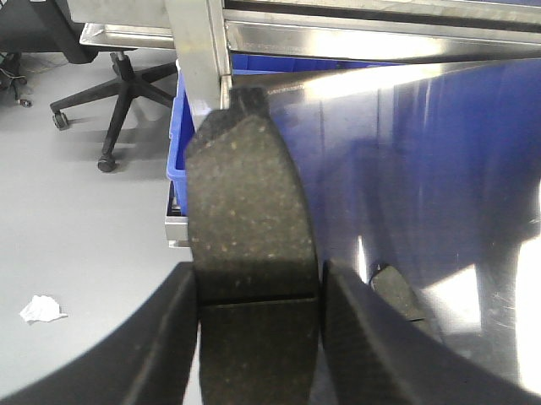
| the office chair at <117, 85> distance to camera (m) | 1.60 |
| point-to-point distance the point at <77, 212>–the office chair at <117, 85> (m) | 0.52 |
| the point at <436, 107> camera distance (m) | 0.49 |
